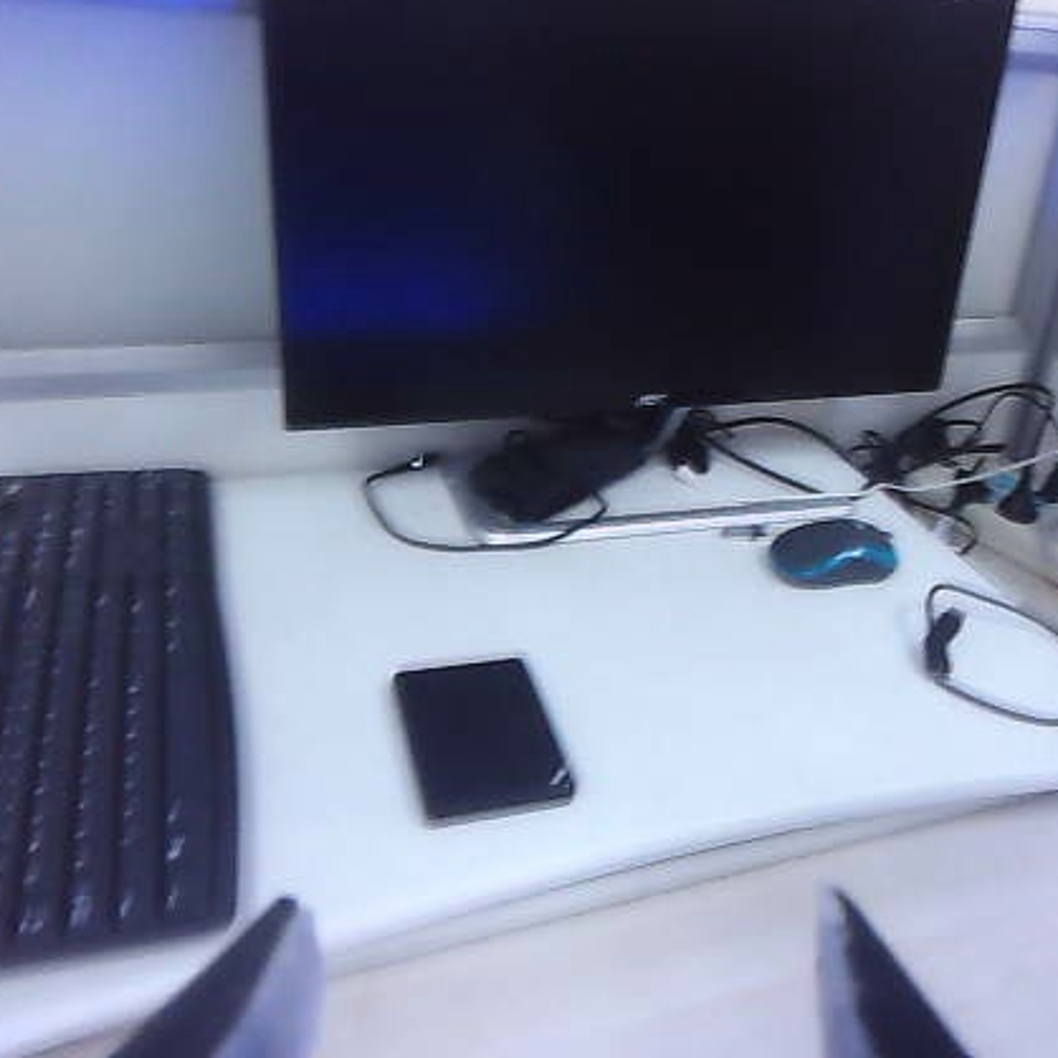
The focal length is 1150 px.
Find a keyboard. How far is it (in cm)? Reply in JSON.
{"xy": [69, 823], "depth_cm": 54.8}
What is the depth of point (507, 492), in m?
0.878
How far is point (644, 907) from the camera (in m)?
0.629
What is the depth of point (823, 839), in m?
0.666
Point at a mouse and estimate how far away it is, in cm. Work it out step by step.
Pixel: (839, 550)
Opposite edges: (770, 553), (894, 553)
Size in pixels = 894 - 770 = 124 px
True size ≈ 9.3 cm
Distance = focal length * true size / size in pixels = 1150 * 9.3 / 124 = 86.2 cm
